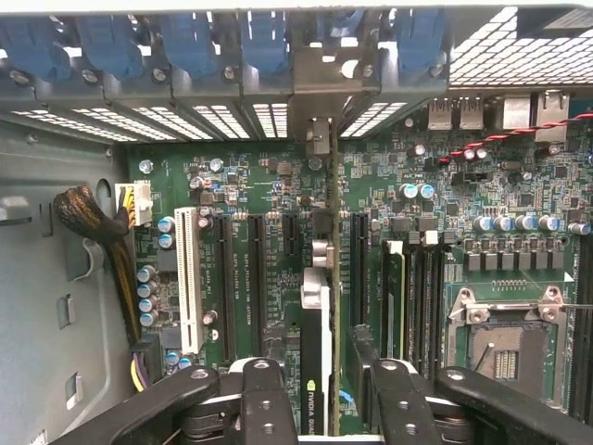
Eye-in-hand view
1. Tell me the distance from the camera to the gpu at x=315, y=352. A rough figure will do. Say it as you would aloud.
sixteen centimetres
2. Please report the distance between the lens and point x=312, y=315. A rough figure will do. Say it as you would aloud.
sixteen centimetres
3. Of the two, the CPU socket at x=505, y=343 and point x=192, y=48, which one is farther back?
the CPU socket at x=505, y=343
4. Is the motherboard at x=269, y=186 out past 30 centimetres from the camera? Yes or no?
no
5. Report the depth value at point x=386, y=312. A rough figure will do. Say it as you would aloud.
twenty-two centimetres
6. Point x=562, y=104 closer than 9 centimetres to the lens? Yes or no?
no
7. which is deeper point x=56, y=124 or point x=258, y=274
point x=258, y=274
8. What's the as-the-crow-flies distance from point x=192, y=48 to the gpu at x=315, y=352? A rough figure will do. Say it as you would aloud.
thirteen centimetres
